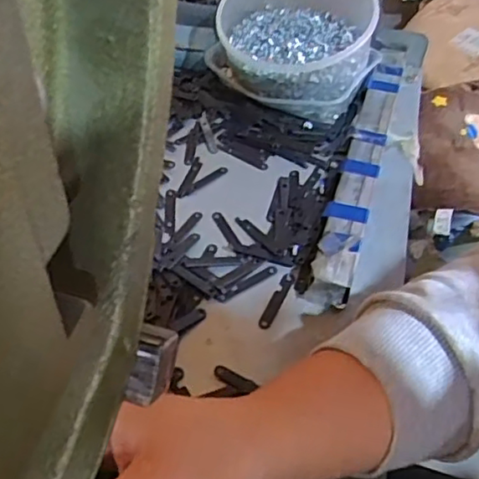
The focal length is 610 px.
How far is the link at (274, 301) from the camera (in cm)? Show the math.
Endpoints: (291, 274), (261, 329)
Real size ≈ 4.6 cm
Size in pixels = √((291 - 261)² + (329 - 274)²) = 63 px
Distance from the camera = focal length · real size / size in pixels = 610 · 4.6 / 63 = 44.5 cm
